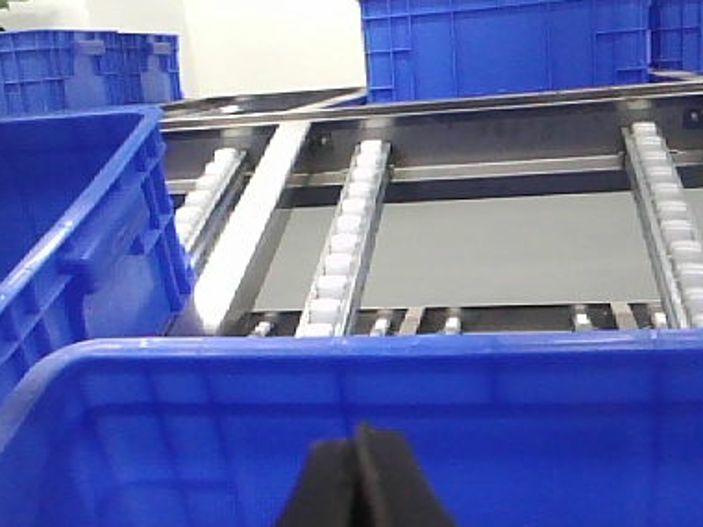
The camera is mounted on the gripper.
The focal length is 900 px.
Measured from the camera, pixel (82, 113) is 71.4 centimetres away.
Measured from the camera, pixel (332, 317) is 69.8 centimetres away.
Pixel (34, 58) lies at roughly 144.3 centimetres from the camera.
